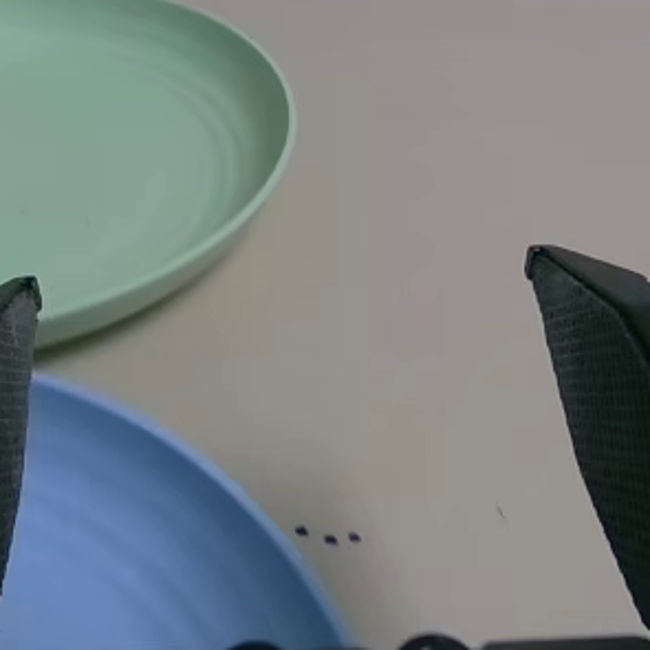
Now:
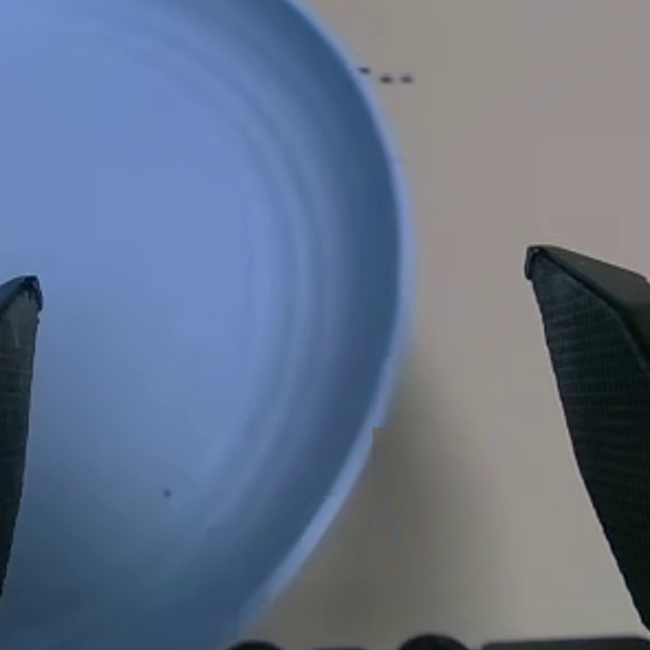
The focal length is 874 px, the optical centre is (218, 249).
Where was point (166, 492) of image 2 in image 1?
out of view
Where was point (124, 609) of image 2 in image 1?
out of view
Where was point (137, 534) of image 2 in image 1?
out of view
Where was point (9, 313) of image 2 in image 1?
on the gripper
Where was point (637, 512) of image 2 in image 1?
on the gripper
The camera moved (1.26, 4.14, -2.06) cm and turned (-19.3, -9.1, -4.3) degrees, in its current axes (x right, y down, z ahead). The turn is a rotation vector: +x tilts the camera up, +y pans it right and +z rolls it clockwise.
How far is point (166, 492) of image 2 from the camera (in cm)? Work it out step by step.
In image 1: out of view, so can't triangulate
Estimated depth: about 15.7 cm
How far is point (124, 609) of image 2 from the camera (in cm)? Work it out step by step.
In image 1: out of view, so can't triangulate
Estimated depth: about 14.5 cm
